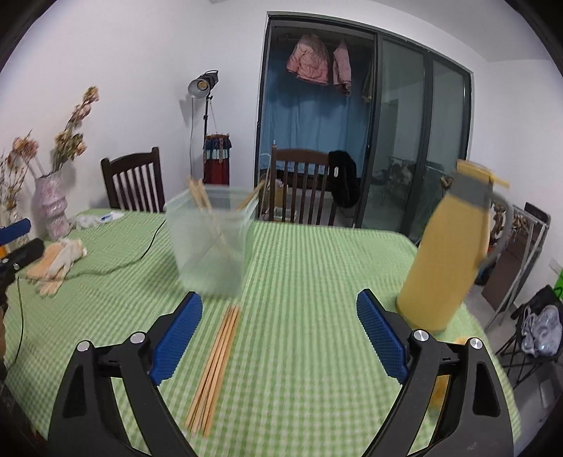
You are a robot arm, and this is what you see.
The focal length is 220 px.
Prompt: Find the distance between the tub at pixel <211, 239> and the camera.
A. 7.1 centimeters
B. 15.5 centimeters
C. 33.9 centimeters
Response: C.

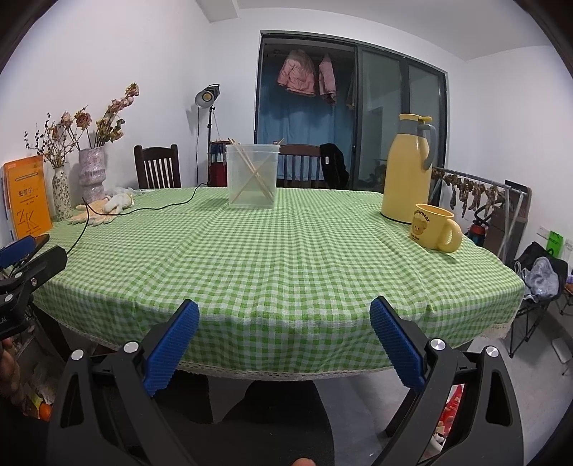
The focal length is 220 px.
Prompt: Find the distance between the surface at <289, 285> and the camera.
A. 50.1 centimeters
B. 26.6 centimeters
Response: B.

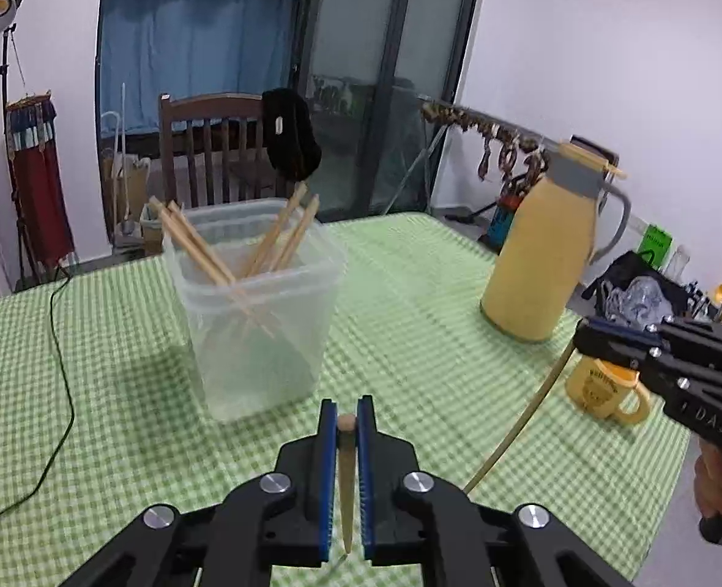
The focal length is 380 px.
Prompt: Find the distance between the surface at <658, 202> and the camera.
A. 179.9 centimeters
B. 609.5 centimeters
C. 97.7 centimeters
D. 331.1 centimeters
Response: A.

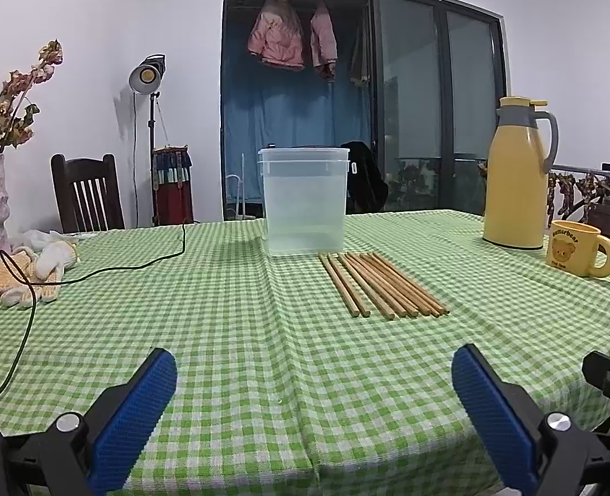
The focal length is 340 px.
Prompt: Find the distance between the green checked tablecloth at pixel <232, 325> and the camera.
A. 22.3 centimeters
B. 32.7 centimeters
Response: B.

